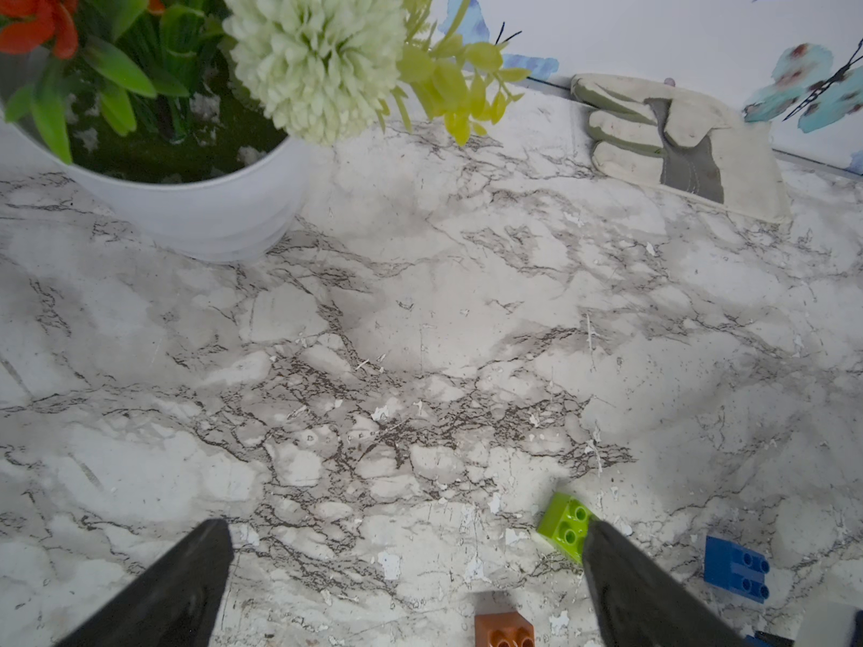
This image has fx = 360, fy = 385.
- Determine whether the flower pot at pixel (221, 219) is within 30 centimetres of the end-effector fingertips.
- yes
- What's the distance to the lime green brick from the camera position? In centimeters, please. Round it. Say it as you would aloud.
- twenty-five centimetres
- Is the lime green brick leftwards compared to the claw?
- no
